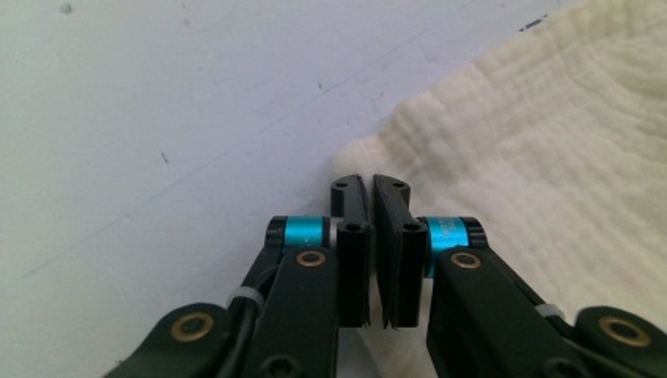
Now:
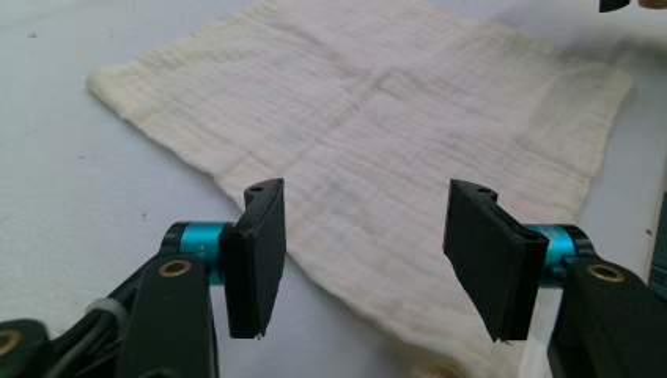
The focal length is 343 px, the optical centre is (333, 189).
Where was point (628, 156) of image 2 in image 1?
out of view
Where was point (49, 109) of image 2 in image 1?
[78, 202]
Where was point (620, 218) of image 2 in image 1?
out of view
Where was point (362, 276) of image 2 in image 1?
out of view
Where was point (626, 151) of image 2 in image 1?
out of view
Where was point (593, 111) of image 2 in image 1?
out of view
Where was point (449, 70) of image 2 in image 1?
out of view
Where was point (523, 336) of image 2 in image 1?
on the gripper
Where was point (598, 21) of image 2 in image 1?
out of view
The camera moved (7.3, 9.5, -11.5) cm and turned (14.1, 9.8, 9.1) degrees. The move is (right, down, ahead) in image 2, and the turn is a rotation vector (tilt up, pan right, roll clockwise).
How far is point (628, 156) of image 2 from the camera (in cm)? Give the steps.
In image 1: out of view, so can't triangulate
Estimated depth ≈ 21.4 cm
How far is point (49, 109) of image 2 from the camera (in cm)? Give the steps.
In image 1: (78, 202)
Lens distortion: small
Corrected for the turn = (78, 202) rotated by (-14.1, -9.8, -9.1) degrees = (-34, 355)
Disparity in y = 355 − 109 = 246 px
Pixels from centre = 355 − 189 = 166 px
Depth = (focal length × move down − pixels from centre × move ahead) ÷ disparity = (343 × 9.5 − 166 × (-11.5)) ÷ 246 = (3258.5 − (-1909)) ÷ 246 = 5167.5 ÷ 246 = 21.0 cm
